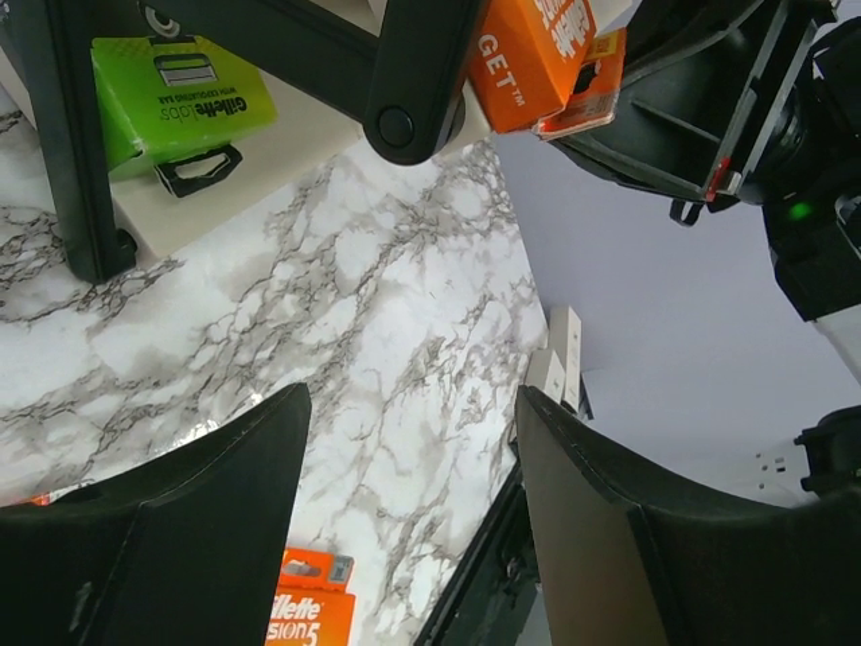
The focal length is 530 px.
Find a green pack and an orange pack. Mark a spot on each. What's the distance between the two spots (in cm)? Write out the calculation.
Green pack: pixel (178, 100), depth ≈ 25.3 cm
Orange pack: pixel (533, 41), depth ≈ 14.7 cm
Offset across the image ≈ 15.5 cm
Depth offset = 25.3 - 14.7 = 10.6 cm
Straight-line distance = sqrt(offset across the image^2 + depth offset^2) = sqrt(15.5^2 + 10.6^2) = 18.8 cm
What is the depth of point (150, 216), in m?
0.286
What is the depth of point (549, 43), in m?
0.153
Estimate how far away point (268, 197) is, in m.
0.396
